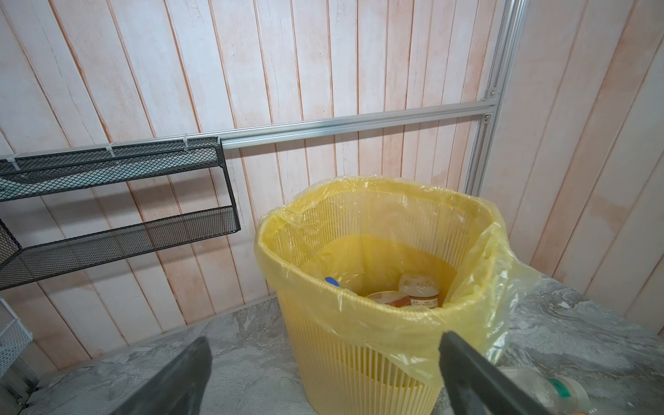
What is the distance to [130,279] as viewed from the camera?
47.3 centimetres

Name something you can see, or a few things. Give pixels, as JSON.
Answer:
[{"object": "black mesh rack", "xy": [118, 230]}]

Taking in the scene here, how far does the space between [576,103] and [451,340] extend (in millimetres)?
720

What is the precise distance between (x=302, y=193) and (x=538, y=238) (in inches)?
27.45

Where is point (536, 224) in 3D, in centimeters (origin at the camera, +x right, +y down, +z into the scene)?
(57.8, 3.1, 63.7)

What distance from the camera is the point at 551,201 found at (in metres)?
0.595

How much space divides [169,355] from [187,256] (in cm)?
18.6

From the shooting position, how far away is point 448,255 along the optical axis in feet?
1.130

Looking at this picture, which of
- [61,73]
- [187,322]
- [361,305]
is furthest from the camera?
[187,322]

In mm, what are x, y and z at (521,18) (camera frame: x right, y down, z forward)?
(472, -440, 562)

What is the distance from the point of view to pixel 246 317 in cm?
53.7

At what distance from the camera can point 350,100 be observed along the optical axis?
1.710 feet

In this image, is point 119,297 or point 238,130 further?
point 119,297

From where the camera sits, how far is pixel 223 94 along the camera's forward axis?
1.414 ft

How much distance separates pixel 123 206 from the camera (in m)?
0.429

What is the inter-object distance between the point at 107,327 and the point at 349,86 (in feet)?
2.298

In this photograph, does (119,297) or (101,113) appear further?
(119,297)

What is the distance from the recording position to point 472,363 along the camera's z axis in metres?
0.076
